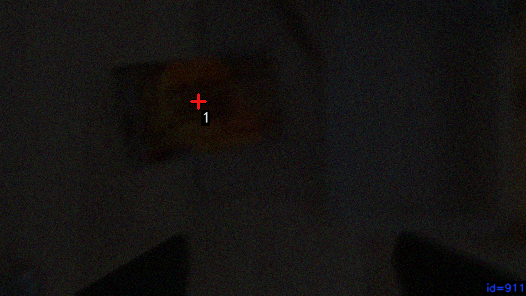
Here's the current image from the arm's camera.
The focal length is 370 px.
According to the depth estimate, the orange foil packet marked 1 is 0.291 m from the camera.
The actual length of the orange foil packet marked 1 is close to 0.127 m.
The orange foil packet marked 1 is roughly 0.074 m across.
